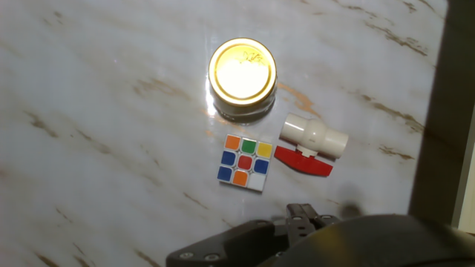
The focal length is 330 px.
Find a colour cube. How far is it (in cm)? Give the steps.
Location: (243, 170)
Edge pixels: (221, 157), (268, 168)
Apparent size = √((268 - 221)² + (168 - 157)²) = 48 px
Actual size ≈ 5.4 cm
Depth = focal length · actual size / apparent size = 330 · 5.4 / 48 = 37.1 cm
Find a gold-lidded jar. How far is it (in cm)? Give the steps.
Location: (241, 71)
Edge pixels: (209, 80), (275, 80)
Apparent size = 275 - 209 = 66 px
Actual size ≈ 6.8 cm
Depth = focal length · actual size / apparent size = 330 · 6.8 / 66 = 34.0 cm
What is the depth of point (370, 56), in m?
0.43
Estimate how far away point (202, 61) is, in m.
0.43
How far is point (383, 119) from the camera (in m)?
0.43
